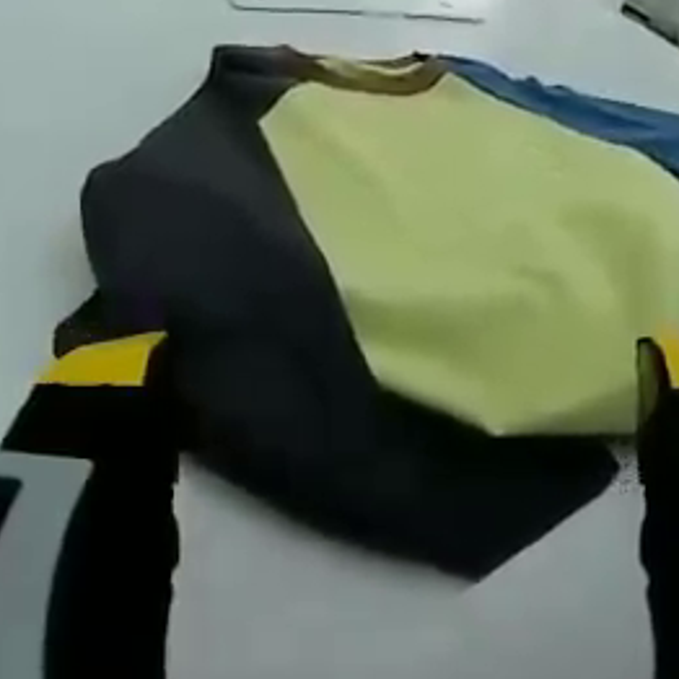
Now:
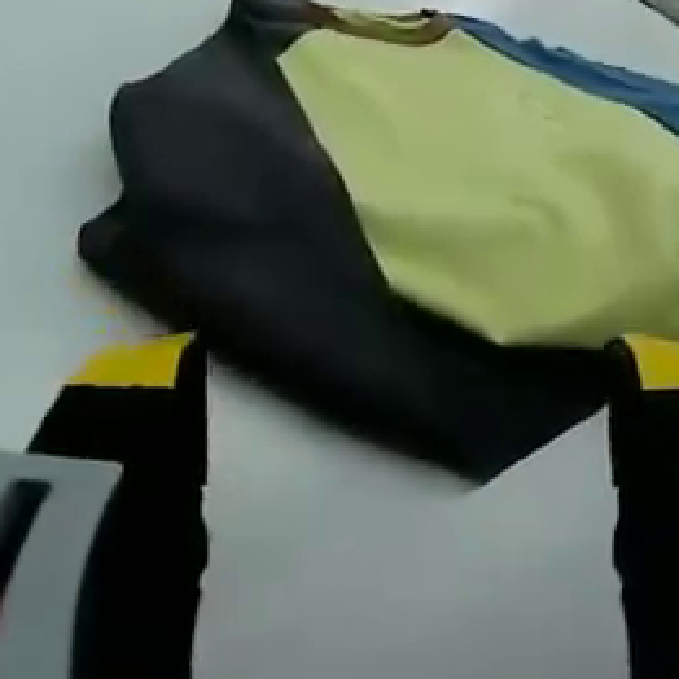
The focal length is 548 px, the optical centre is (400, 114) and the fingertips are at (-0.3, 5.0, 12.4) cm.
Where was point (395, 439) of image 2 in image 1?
[384, 542]
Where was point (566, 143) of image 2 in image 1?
[565, 200]
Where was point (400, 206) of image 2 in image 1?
[389, 288]
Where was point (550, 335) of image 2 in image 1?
[550, 424]
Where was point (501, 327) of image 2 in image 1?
[497, 418]
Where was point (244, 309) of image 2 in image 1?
[226, 416]
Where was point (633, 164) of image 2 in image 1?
[637, 221]
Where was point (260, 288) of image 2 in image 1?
[241, 395]
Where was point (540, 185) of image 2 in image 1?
[539, 251]
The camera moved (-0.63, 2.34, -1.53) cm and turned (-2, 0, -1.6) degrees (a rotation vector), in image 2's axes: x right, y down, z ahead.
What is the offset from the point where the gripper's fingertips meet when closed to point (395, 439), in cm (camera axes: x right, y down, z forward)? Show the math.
Match in image 1: (384, 542)
Lens distortion: too large to triangulate
Depth ≈ 15.1 cm
Right of the camera ≈ -0.2 cm
Down from the camera ≈ 10.3 cm
From the fingertips = (right, down, depth) − fingertips = (-0.2, 10.3, 15.1) − (-0.3, 5.0, 12.4) = (0.1, 5.3, 2.7) cm
Is that point where the fingertips would close? no
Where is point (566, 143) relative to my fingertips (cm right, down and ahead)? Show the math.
Match in image 1: (565, 200)
Lens distortion: small
With the camera's turn undone = (565, 200) rotated by (2, 0, 1.6) degrees = (562, 185)
Disparity in y = 185 − 143 = 42 px
Pixels from centre = 185 − 114 = 71 px
Depth = (focal length × move down − pixels from centre × move ahead) ÷ disparity = (548 × 2.34 − 71 × (-1.53)) ÷ 42 = (1282.32 − (-108.63)) ÷ 42 = 1390.95 ÷ 42 = 33.1 cm
Right of the camera ≈ 10.3 cm
Down from the camera ≈ 1.8 cm
From the fingertips = (right, down, depth) − fingertips = (10.3, 1.8, 33.1) − (-0.3, 5.0, 12.4) = (10.6, -3.2, 20.7) cm
Is that point where the fingertips would close? no
